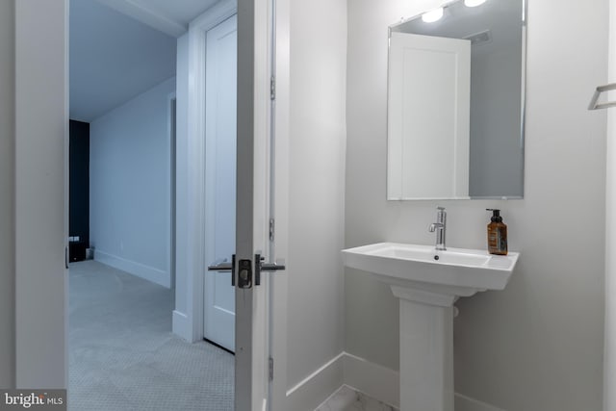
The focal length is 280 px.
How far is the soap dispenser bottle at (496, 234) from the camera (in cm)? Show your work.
Edges: (497, 209), (497, 254)
Actual span ≈ 19.7 cm
Span in the image = 254 - 209 = 45 px
Depth = focal length * actual span / span in the image = 280 * 19.7 / 45 = 122.6 cm
